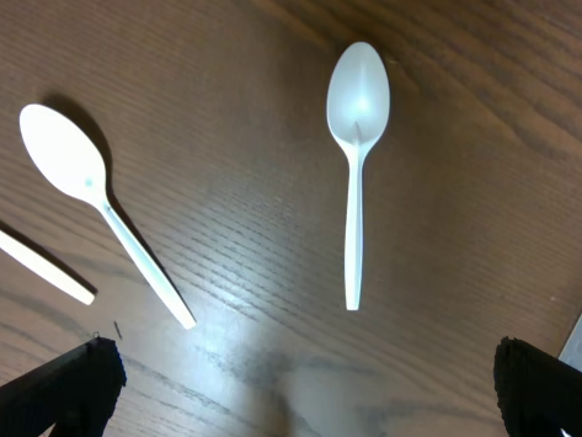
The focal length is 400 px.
Operator: How far into the scene is the spot at pixel column 282, row 147, counting from the camera?
1: 254 mm 2: 451 mm
Robot: 1
Operator: Work out how far the spot at pixel column 319, row 197 is from the camera's viewpoint.
1: 420 mm 2: 260 mm
Robot: 2
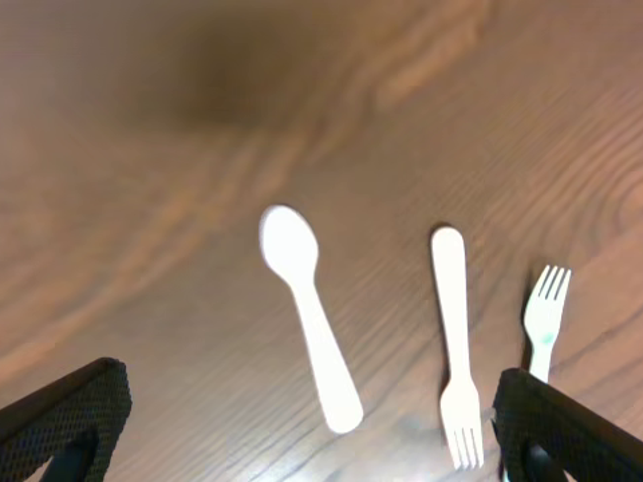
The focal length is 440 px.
Operator: How far into the scene is the spot at pixel column 600, row 458, counting from the camera?
1: 266 mm 2: 102 mm 3: 165 mm 4: 64 mm
Robot: 4
Operator: Work out how far the spot at pixel column 19, row 67 is from the camera's viewpoint.
1: 158 mm 2: 221 mm 3: 310 mm 4: 113 mm
Robot: 3
